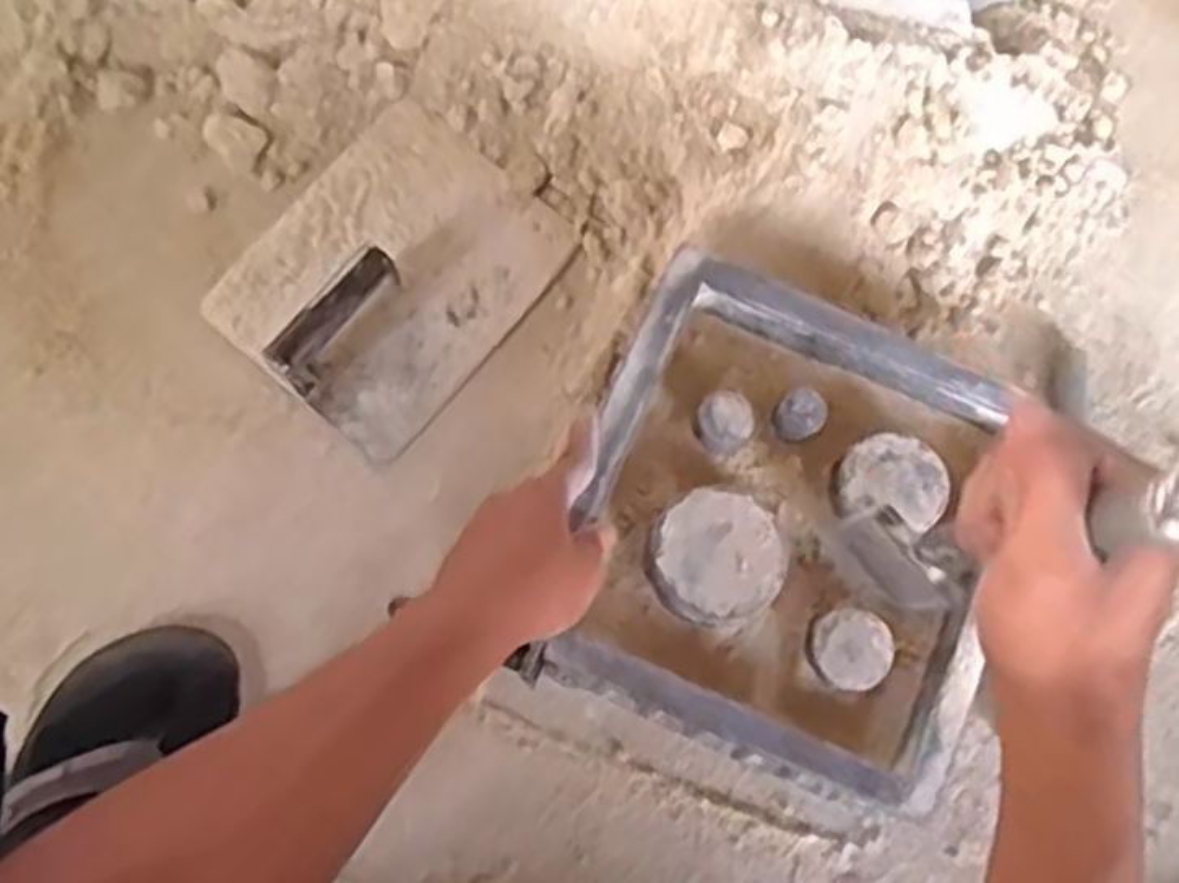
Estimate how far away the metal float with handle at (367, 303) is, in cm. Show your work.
Opposite edges: (491, 161), (289, 393)
Actual span ≈ 20.1 cm
Span in the image = sqrt((491 - 289)^2 + (393 - 161)^2) = 308 px
Focal length ≈ 1120 px
Distance = focal length * actual span / span in the image = 1120 * 20.1 / 308 = 73.1 cm
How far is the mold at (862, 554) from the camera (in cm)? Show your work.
Opposite edges: (880, 324), (720, 751)
Actual span ≈ 25.2 cm
Span in the image = sqrt((880 - 720)^2 + (751 - 324)^2) = 456 px
Distance = focal length * actual span / span in the image = 1120 * 25.2 / 456 = 61.9 cm
